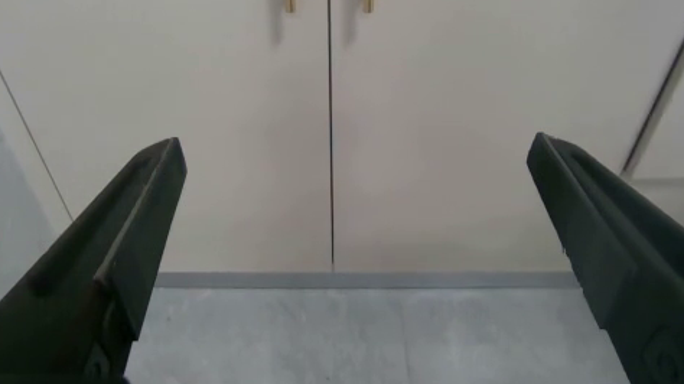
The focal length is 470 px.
Q1. How far is the spot at pixel 550,111 from me, looking through this camera? Round it. Use a full sentence.
A1. The depth at the spot at pixel 550,111 is 57 cm.

Q2. Tell me how far into the scene the spot at pixel 98,85 sits, measured from the camera. Round it. Use a full sentence.
A2. The estimated depth of the spot at pixel 98,85 from the camera is 53 cm.

Q3. What depth does the camera see the spot at pixel 360,197 at? Round it. Use a full sentence.
A3. Looking through the camera, the spot at pixel 360,197 is about 65 cm away.

Q4. Would the spot at pixel 403,103 be farther from the viewpoint than the spot at pixel 313,234?
A4. No

Q5. Judging from the image, how far is the spot at pixel 360,197 from the spot at pixel 98,85? Round it. Use a full sentence.
A5. The real-world distance between the spot at pixel 360,197 and the spot at pixel 98,85 is approximately 36 cm.

